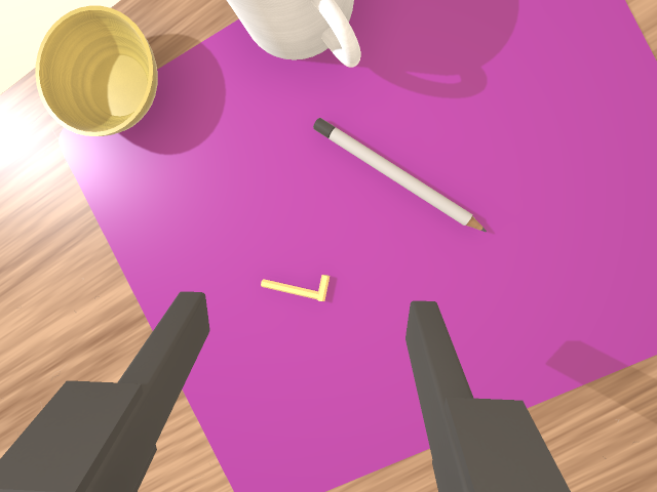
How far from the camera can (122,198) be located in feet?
1.037

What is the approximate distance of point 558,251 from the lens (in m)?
0.278

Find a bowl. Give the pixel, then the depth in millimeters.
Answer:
[95, 72], 309 millimeters

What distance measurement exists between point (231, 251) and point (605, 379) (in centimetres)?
28.9

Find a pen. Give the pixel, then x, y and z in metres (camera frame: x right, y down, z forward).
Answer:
(396, 174), at (0.048, -0.051, 0.279)

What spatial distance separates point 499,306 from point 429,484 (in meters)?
0.146

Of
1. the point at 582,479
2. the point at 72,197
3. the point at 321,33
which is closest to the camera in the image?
the point at 321,33

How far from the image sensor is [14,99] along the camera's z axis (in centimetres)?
32.5

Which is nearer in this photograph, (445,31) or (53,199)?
(445,31)

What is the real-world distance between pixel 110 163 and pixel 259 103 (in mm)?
131

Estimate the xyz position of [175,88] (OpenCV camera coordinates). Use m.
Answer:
(-0.119, -0.122, 0.306)

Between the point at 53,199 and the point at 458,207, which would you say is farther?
the point at 53,199

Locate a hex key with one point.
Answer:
[300,290]

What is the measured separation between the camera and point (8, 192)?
33.0 centimetres

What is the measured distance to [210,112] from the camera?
0.303 meters

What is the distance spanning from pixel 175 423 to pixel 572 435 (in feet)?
1.001

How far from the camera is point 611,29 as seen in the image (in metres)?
0.266

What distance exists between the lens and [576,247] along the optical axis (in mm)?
276

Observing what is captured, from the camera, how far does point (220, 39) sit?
0.299 meters

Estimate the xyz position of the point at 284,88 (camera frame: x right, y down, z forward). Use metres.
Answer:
(-0.033, -0.118, 0.295)
